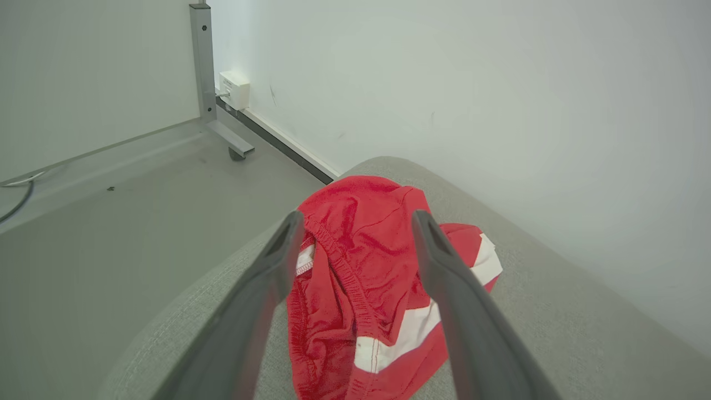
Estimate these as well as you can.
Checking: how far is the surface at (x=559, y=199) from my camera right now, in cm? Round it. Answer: 51 cm
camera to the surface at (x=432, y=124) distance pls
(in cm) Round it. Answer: 56 cm
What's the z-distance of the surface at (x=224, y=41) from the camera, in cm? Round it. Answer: 72 cm
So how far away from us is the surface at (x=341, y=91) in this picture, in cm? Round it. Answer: 62 cm
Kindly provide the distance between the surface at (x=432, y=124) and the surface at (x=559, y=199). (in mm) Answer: 287 mm
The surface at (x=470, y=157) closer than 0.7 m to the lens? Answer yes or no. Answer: yes
